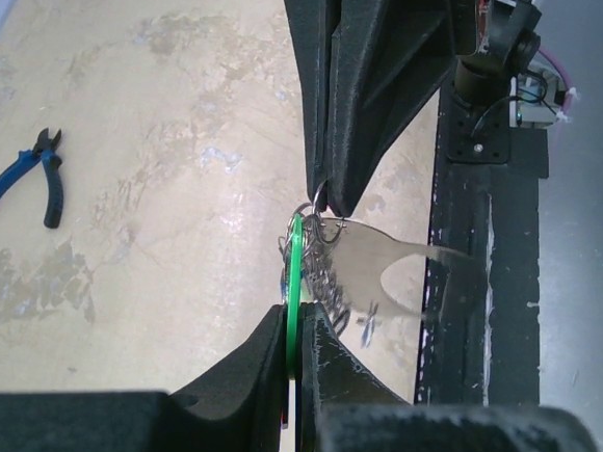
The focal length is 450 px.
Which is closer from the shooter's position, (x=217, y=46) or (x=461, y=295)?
(x=461, y=295)

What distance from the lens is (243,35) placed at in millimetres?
659

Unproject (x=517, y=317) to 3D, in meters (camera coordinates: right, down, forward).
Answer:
(0.216, 0.092, 0.437)

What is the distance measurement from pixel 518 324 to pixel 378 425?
462mm

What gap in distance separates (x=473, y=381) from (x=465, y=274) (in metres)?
0.11

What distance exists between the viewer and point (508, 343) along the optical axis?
16.90 inches

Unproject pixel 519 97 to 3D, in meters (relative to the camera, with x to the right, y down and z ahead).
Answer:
(0.258, -0.153, 0.520)

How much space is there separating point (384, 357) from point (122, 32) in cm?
61.7

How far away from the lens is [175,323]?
1.656 ft

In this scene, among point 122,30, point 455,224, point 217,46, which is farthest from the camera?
point 122,30

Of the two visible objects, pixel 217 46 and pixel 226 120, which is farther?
pixel 217 46

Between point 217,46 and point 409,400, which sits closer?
point 409,400

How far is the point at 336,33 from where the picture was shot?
144 millimetres

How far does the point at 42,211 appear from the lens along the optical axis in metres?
0.60

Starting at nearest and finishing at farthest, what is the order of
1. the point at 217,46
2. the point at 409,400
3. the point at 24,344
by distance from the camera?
the point at 409,400 < the point at 24,344 < the point at 217,46

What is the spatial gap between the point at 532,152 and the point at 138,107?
1.696 feet

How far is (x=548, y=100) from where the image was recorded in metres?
0.52

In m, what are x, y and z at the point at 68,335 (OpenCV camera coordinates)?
(-0.268, 0.126, 0.522)

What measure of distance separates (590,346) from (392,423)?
480mm

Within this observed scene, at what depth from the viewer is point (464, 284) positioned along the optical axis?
462 millimetres

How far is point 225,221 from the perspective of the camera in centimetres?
54.4

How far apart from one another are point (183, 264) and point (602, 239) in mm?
460

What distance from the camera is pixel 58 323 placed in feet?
1.74
